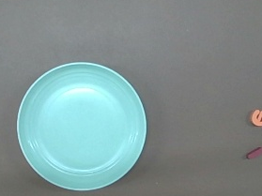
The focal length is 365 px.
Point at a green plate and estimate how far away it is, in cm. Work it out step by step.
Position in the image: (82, 127)
Edges: (35, 80), (127, 172)
Size in the image = sqrt((127 - 35)^2 + (172 - 80)^2) = 130 px
True size ≈ 19.9 cm
Distance from the camera = focal length * true size / size in the image = 365 * 19.9 / 130 = 55.9 cm
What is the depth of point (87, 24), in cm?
56.8
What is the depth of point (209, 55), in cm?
57.4
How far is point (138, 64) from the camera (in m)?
0.574
